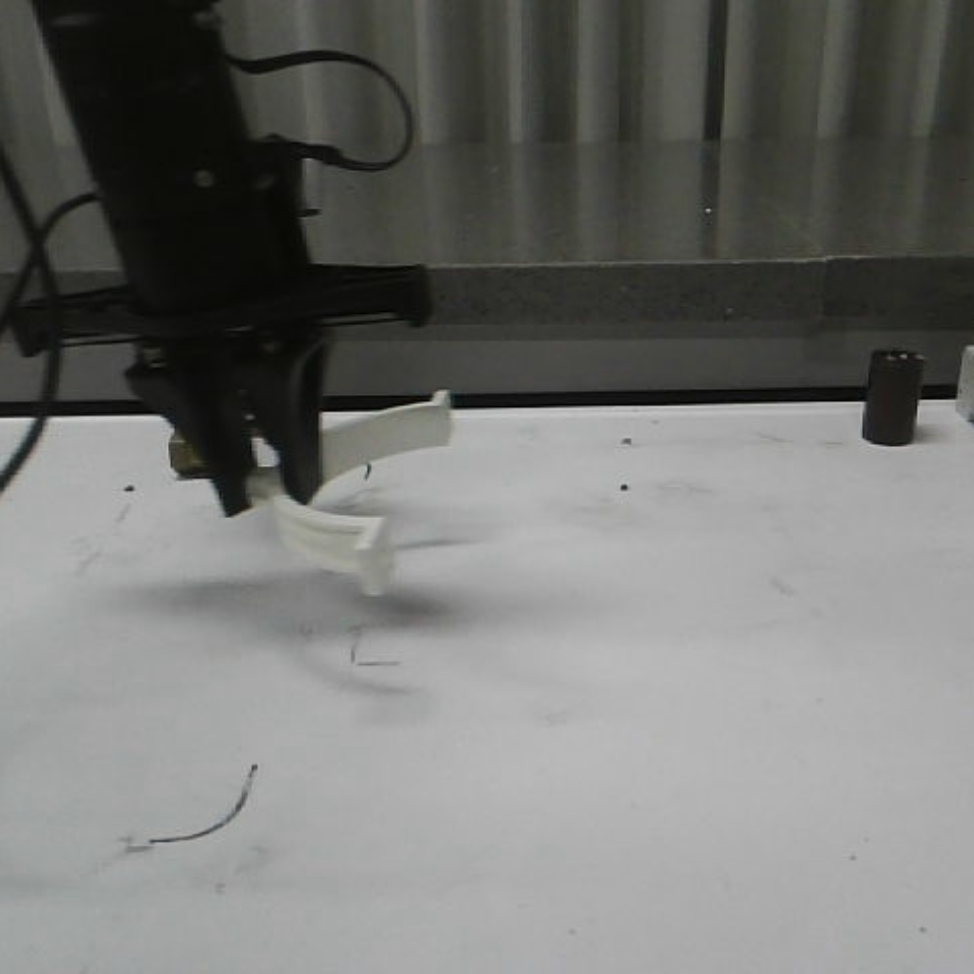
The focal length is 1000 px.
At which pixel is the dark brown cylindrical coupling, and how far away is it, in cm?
(893, 398), 57.7 cm
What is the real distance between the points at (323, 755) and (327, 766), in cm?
0.5
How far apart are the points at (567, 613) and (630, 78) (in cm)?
99.4
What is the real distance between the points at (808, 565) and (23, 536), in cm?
39.0
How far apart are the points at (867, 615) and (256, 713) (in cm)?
25.5
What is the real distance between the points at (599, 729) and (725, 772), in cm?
4.8
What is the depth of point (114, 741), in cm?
36.1
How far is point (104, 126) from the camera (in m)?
0.33
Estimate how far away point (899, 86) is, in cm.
124.3
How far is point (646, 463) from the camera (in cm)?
57.6
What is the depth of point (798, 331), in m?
0.65
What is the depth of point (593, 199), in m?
1.23
